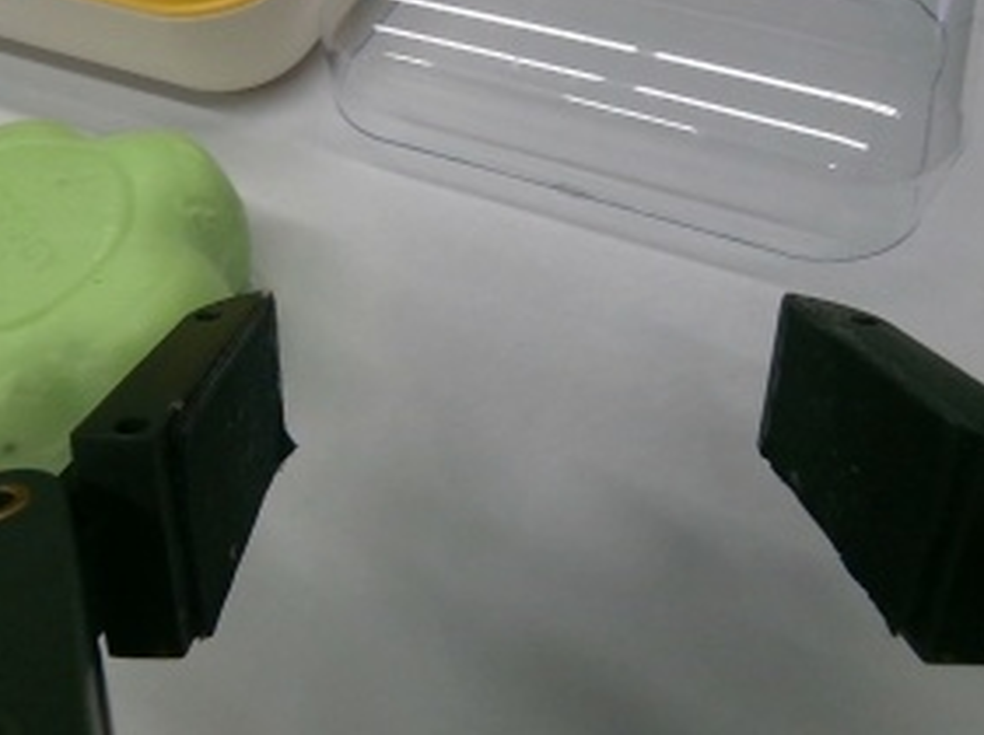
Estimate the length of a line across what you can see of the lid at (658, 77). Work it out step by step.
Physical size ≈ 14.2 cm
Edge pixels: (341, 77), (961, 77)
Apparent size = 961 − 341 = 620 px
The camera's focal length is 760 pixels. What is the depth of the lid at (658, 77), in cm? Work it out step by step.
Distance from the camera = focal length × physical size / apparent size = 760 × 14.2 / 620 = 17.4 cm
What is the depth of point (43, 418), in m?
0.108
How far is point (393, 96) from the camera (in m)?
0.178
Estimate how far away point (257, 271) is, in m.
0.153
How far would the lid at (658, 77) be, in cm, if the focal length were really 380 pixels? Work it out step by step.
Distance from the camera = focal length × physical size / apparent size = 380 × 14.2 / 620 = 8.7 cm
